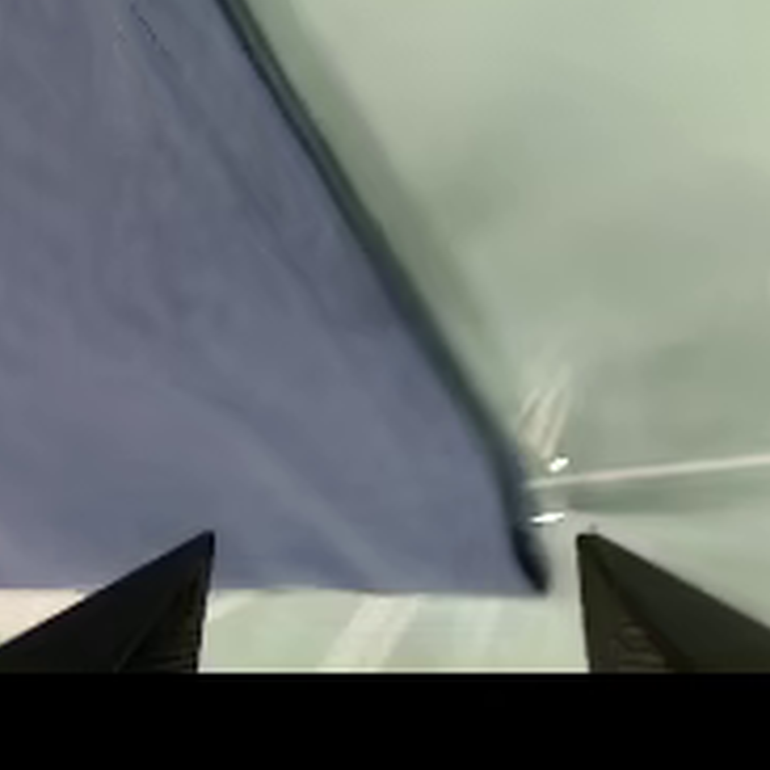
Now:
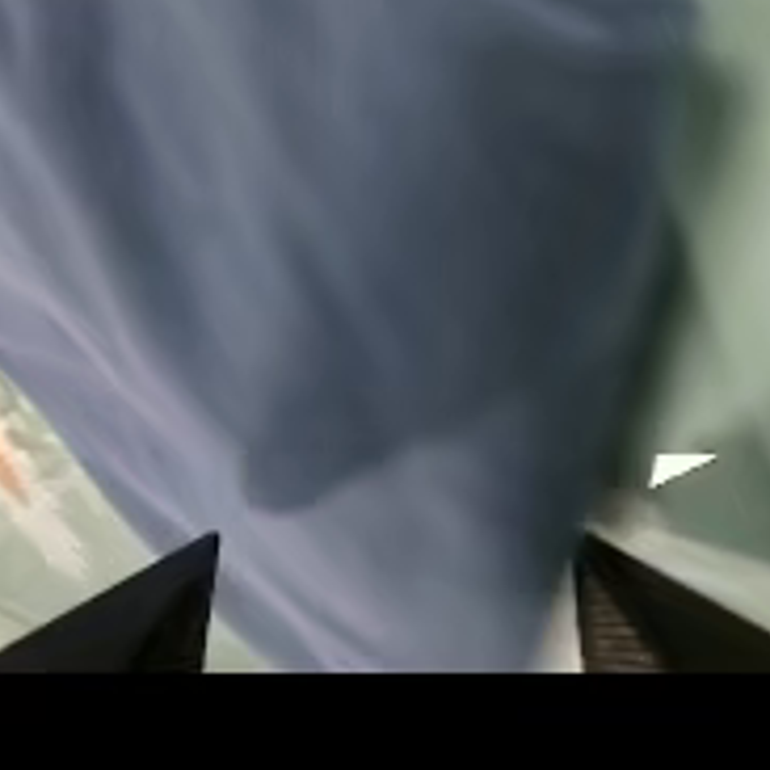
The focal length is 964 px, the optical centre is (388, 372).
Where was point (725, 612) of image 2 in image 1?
on the gripper
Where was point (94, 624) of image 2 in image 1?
on the gripper
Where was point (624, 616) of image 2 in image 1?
on the gripper
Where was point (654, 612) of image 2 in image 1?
on the gripper
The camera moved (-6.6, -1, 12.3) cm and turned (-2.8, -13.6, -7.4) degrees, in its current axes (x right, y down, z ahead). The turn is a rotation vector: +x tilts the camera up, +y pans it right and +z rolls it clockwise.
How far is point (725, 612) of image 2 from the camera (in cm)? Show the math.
Same point in image 1: it moves with the camera, so can't triangulate
Depth ≈ 15.1 cm
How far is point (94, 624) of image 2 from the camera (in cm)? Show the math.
Same point in image 1: it moves with the camera, so can't triangulate
Depth ≈ 14.6 cm
